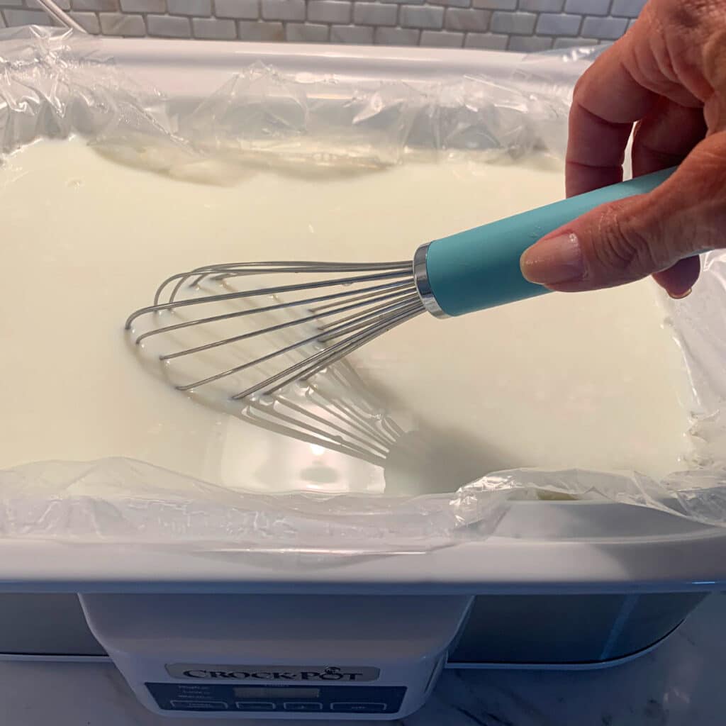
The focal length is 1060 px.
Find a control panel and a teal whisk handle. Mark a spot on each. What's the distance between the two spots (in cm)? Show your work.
Control panel: pixel (276, 698), depth ≈ 43.1 cm
Teal whisk handle: pixel (502, 249), depth ≈ 40.0 cm
Difference across the image ≈ 19.9 cm
Depth difference = 43.1 - 40.0 = 3.1 cm
Distance = √(difference across the image² + depth difference²) = √(19.9² + 3.1²) = 20.1 cm
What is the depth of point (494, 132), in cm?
57.0
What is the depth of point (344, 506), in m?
0.401
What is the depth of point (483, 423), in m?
0.478
